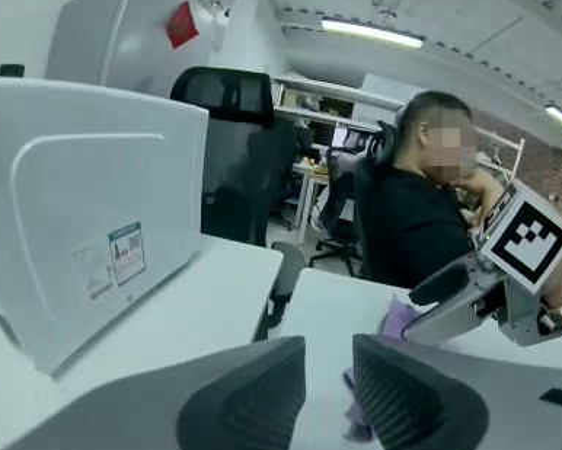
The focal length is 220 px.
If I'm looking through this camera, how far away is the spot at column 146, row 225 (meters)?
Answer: 0.318 m.
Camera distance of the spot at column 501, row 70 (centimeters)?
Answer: Estimated at 265.5 cm.
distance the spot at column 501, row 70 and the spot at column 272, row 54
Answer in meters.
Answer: Best guess: 5.081 m.
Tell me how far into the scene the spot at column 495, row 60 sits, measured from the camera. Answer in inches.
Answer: The camera is 97.4 in from the spot at column 495, row 60.
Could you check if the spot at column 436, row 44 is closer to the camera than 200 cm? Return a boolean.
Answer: false
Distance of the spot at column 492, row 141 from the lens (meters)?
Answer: 3.465 m or so.
